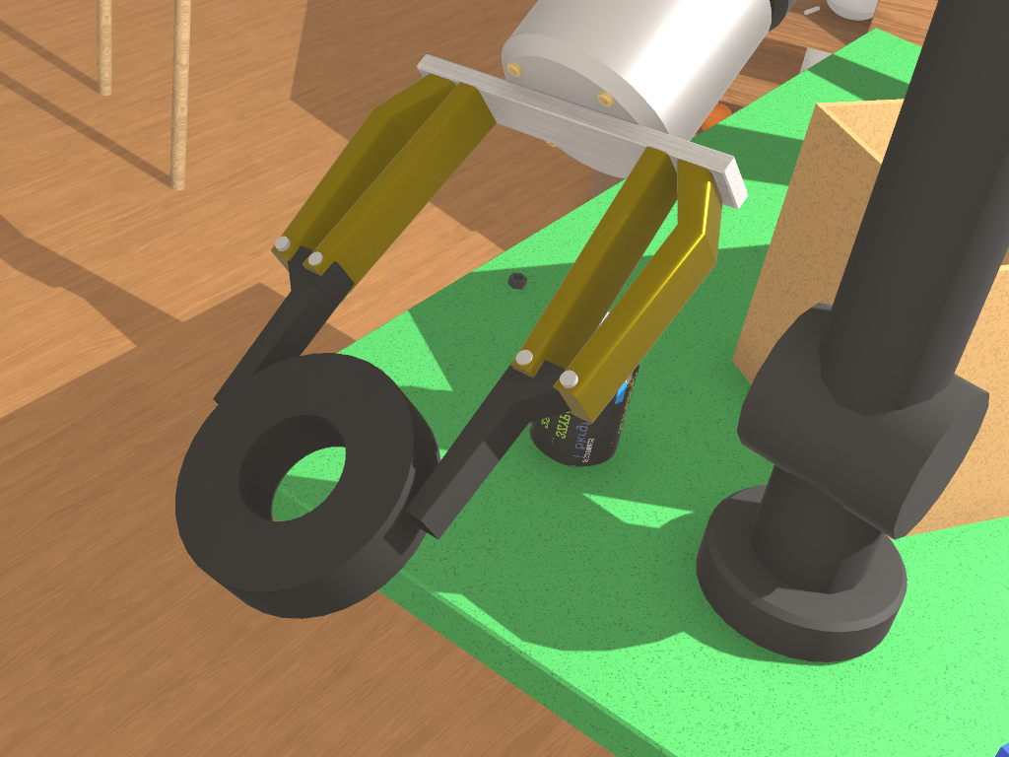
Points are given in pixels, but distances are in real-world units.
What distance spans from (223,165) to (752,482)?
6.617 feet

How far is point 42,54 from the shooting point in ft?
10.010

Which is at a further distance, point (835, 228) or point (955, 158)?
point (835, 228)

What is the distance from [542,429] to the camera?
973 mm

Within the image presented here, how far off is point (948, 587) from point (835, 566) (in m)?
0.132

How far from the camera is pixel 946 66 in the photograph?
0.675 metres

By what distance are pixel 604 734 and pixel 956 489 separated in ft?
1.015

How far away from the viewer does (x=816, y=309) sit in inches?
32.88

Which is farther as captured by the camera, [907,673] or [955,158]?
[907,673]

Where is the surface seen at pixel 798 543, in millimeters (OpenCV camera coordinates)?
(174, 97, 858)

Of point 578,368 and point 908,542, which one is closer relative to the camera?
point 578,368

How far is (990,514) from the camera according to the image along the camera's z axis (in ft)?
3.304

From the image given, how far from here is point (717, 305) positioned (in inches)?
46.06

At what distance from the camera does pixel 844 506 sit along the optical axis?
82.8cm

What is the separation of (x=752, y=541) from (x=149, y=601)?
1.222 metres

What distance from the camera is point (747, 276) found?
121.1 centimetres

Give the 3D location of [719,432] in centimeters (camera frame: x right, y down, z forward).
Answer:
(15.4, 3.8, 104.0)
